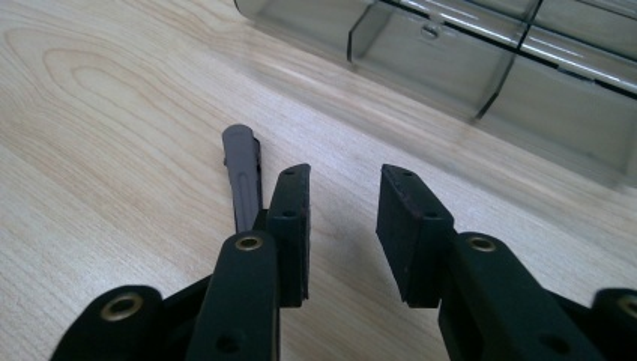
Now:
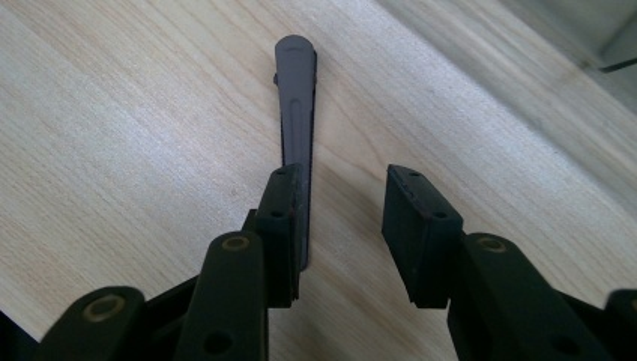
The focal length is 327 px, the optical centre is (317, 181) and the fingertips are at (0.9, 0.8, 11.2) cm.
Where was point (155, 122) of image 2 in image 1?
[118, 214]
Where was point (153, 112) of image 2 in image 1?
[118, 206]
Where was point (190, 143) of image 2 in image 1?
[150, 228]
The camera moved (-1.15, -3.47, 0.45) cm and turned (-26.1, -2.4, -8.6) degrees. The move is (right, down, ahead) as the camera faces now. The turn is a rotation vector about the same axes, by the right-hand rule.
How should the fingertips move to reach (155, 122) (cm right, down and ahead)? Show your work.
Same point in image 1: (118, 214)
Lens distortion: small
Corrected for the turn = (118, 214) rotated by (26.1, 2.4, 8.6) degrees = (130, 29)
Disparity in y = 29 - 122 = -93 px
Pixels from centre = 29 - 181 = -152 px
Depth = (focal length · move down - pixels from centre · move ahead) / disparity = (327 · (-3.47) - (-152) · 0.45) / (-93) = (-1134.69 - (-68.4)) / (-93) = -1066.29 / (-93) = 11.5 cm
Right of the camera = (x - centre x) · depth / focal length = (155 - 317) · 11.5 / 327 = -5.7 cm
Down from the camera = (y - centre y) · depth / focal length = (122 - 181) · 11.5 / 327 = -2.1 cm
From the fingertips = (right, down, depth) - fingertips = (-5.7, -2.1, 11.5) - (0.9, 0.8, 11.2) = (-6.6, -2.9, 0.3) cm
Between the fingers? no
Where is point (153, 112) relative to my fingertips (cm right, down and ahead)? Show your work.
Same point in image 1: (118, 206)
Lens distortion: small
Corrected for the turn = (118, 206) rotated by (26.1, 2.4, 8.6) degrees = (129, 20)
Disparity in y = 20 - 112 = -92 px
Pixels from centre = 20 - 181 = -161 px
Depth = (focal length · move down - pixels from centre · move ahead) / disparity = (327 · (-3.47) - (-161) · 0.45) / (-92) = (-1134.69 - (-72.45)) / (-92) = -1062.24 / (-92) = 11.5 cm
Right of the camera = (x - centre x) · depth / focal length = (153 - 317) · 11.5 / 327 = -5.8 cm
Down from the camera = (y - centre y) · depth / focal length = (112 - 181) · 11.5 / 327 = -2.4 cm
From the fingertips = (right, down, depth) - fingertips = (-5.8, -2.4, 11.5) - (0.9, 0.8, 11.2) = (-6.7, -3.2, 0.3) cm
Between the fingers? no
